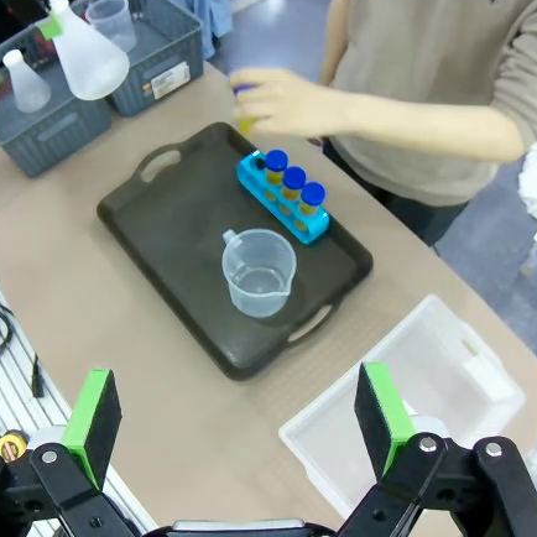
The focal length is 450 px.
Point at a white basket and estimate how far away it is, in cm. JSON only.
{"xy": [451, 379], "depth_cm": 59.9}
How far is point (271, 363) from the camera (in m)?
0.611
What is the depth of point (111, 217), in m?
0.754
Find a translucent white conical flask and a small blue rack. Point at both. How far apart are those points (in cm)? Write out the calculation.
Translucent white conical flask: pixel (30, 90), depth ≈ 84.5 cm
Small blue rack: pixel (308, 228), depth ≈ 66.6 cm
Gap in the image plane ≈ 61.7 cm
Depth gap = 84.5 − 66.6 = 17.9 cm
Total distance = √(gap in the image plane² + depth gap²) = √(61.7² + 17.9²) = 64.2 cm
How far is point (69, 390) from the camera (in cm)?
63.7
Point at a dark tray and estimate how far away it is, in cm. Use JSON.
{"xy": [171, 212], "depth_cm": 75.3}
